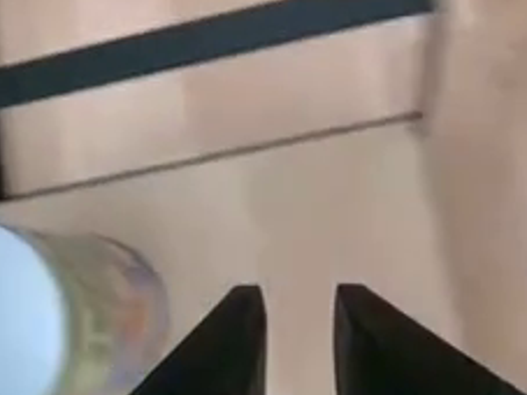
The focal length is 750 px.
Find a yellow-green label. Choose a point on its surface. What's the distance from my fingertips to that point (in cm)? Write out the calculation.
Where the fingertips would meet: at (294, 314), depth ≈ 11.0 cm
Yellow-green label: at (98, 321), depth ≈ 23.8 cm
Ahead = object depth - fingertip depth = 23.8 - 11.0 = 12.8 cm
Right of the fingertips ≈ -5.0 cm
Down from the fingertips ≈ 2.5 cm
Straight-line distance = √(ahead² + right² + down²) = √(12.8² + (-5.0)² + 2.5²) = 14.0 cm
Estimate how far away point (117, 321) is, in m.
0.254
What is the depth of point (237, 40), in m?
0.174
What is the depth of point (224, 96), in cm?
35.9
